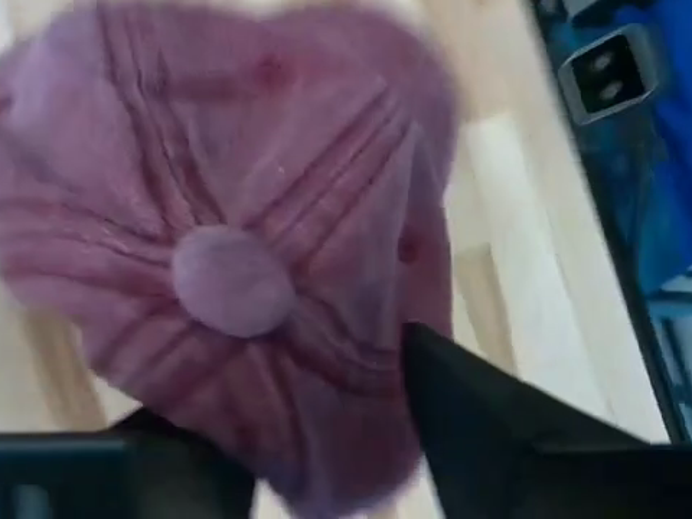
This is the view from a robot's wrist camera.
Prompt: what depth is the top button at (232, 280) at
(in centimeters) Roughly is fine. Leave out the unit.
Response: 9

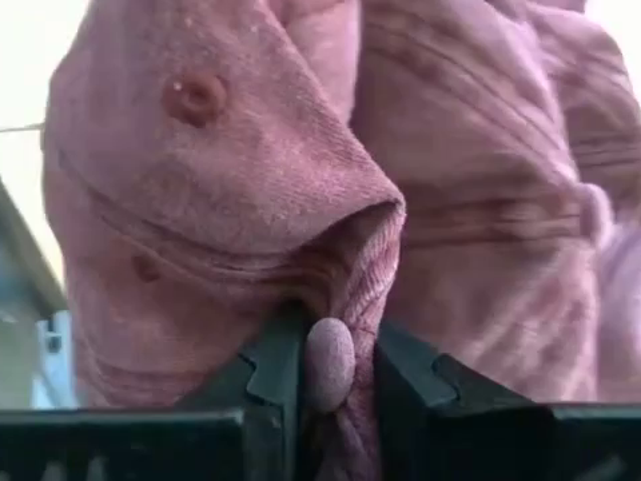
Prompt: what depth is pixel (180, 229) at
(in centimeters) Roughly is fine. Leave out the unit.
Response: 9

